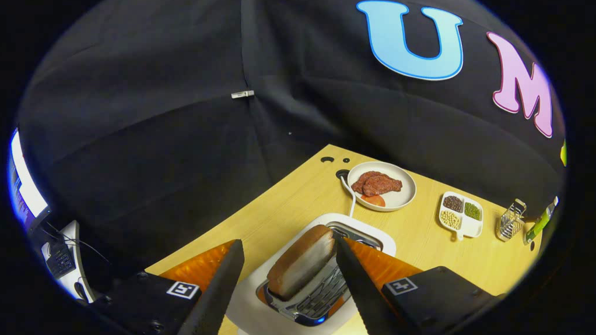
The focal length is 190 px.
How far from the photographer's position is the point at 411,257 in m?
0.31

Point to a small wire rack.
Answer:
(511, 219)

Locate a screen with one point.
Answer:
(24, 188)

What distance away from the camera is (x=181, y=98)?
22.19 inches

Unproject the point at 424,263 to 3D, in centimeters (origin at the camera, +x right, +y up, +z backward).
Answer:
(27.4, -23.6, -29.1)

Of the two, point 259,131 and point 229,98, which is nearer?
point 229,98

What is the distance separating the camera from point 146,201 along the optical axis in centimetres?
56.9

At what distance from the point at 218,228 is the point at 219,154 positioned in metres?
0.45

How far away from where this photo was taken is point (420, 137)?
0.53 meters

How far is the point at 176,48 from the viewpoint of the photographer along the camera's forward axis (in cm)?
45.1

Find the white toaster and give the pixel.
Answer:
[263,313]

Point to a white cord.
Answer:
(352, 207)

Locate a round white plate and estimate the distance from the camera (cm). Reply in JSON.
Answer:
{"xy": [405, 194], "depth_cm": 48.4}

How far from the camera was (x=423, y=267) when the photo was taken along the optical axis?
0.932ft

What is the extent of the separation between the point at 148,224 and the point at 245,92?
78.2 centimetres

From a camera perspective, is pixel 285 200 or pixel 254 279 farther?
pixel 285 200

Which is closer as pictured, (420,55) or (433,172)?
(420,55)

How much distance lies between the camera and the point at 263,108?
0.82m

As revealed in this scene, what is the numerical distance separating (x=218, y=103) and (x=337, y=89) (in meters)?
0.47

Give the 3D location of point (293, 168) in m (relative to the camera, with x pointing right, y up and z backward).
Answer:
(-0.022, -0.003, -0.966)

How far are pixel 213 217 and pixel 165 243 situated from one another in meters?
0.29

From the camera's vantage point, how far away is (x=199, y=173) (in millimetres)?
727
